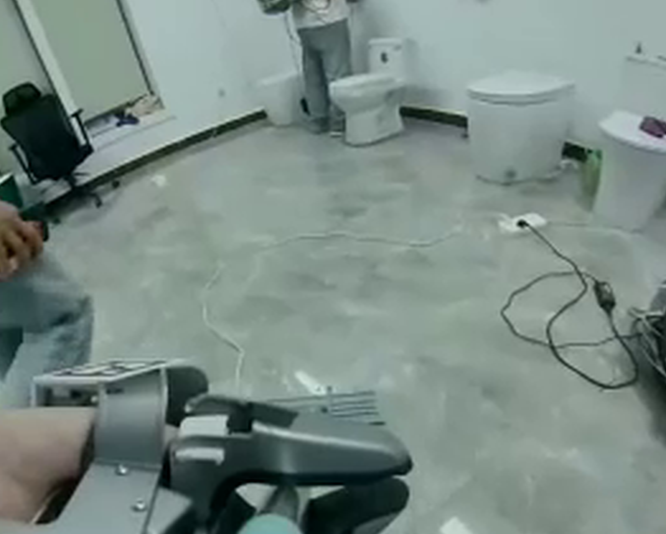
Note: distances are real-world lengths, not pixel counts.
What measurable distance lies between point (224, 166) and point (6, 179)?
1.781m

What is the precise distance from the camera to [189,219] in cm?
219.2

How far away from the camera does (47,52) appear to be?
275.1 cm

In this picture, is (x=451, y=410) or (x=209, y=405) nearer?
(x=209, y=405)

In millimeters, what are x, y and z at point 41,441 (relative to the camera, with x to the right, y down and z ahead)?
(-111, 62, 109)

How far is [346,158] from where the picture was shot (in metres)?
2.640

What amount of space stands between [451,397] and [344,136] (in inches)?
98.50

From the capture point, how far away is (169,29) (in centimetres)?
341.0

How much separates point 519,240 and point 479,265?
0.287m

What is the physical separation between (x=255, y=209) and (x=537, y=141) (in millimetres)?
1515

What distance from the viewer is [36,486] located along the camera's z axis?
99mm

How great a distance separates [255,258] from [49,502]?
1.613 meters

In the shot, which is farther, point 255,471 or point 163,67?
point 163,67

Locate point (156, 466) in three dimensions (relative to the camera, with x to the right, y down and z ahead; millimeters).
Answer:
(-66, 74, 121)

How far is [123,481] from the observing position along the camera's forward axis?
10.9 cm

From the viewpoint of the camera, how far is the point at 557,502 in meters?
0.716

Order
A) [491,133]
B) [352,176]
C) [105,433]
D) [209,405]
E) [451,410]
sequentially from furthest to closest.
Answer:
[352,176] > [491,133] > [451,410] > [209,405] > [105,433]

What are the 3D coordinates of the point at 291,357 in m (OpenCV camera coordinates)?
(-0.125, 0.274, 1.158)

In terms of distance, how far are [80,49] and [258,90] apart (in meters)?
1.689

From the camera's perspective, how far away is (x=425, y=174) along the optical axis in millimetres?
2275

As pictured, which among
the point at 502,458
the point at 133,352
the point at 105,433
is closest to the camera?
the point at 105,433

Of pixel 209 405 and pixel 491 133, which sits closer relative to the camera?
pixel 209 405

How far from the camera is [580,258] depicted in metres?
1.485
